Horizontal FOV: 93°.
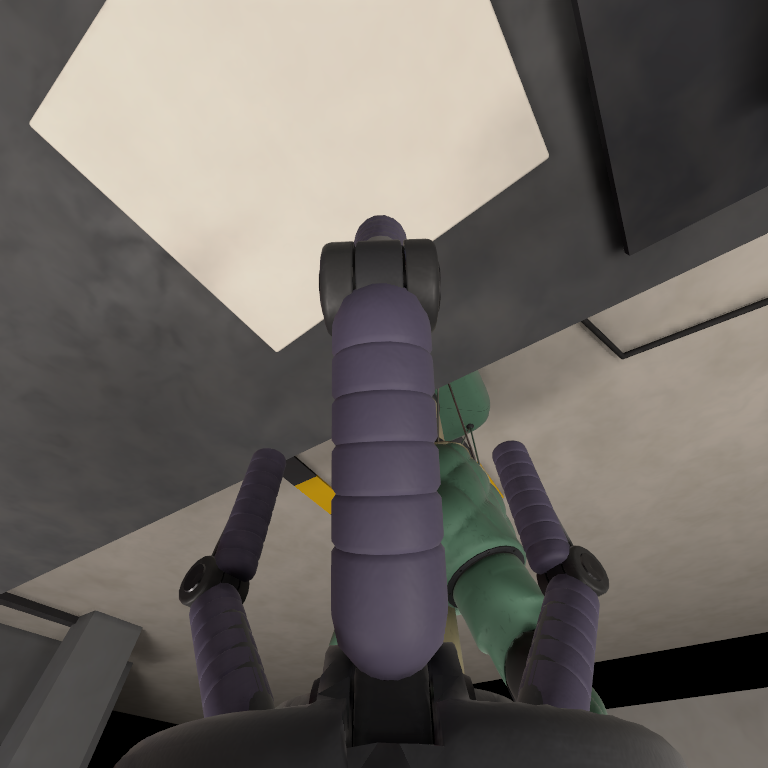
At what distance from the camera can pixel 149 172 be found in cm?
20.6

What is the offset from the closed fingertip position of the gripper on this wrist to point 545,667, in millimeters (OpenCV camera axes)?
(35, 57, -51)

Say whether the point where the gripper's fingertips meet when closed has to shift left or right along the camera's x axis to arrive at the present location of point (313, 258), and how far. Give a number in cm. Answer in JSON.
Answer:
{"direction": "left", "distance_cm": 4.7}

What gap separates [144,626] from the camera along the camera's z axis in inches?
113.71

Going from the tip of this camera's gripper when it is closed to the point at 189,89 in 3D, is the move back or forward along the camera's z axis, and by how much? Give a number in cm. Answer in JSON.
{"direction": "forward", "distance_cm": 5.1}

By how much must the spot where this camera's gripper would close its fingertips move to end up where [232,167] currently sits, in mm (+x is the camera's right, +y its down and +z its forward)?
(-87, -129, 72)

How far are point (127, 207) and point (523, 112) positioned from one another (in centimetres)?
23.2

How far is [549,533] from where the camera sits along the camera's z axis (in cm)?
11.3

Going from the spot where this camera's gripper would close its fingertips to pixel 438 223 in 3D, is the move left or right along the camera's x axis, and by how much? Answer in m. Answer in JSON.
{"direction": "right", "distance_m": 0.033}

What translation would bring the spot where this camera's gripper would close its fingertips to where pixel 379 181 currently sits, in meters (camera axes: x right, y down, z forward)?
(-0.004, -0.124, 0.077)

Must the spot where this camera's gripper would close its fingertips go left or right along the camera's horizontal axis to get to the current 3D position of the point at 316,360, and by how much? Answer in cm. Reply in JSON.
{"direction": "left", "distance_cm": 5.6}

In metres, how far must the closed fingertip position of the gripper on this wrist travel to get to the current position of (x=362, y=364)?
0.090

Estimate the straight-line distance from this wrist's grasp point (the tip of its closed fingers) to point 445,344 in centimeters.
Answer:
16.6

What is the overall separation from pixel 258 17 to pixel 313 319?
15.6 cm

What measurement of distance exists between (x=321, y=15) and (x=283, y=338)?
179 millimetres

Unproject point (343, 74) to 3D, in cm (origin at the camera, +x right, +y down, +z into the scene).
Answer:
(-2.0, -15.5, 18.1)

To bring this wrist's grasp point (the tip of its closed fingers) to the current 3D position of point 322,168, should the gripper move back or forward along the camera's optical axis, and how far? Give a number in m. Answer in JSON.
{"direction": "forward", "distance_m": 0.073}

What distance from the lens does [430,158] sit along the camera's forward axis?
7.99 inches

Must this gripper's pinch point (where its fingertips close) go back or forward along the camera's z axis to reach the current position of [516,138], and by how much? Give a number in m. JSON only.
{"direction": "forward", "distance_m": 0.065}

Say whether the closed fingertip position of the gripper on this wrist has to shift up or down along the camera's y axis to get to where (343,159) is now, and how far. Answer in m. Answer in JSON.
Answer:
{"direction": "up", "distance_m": 0.132}
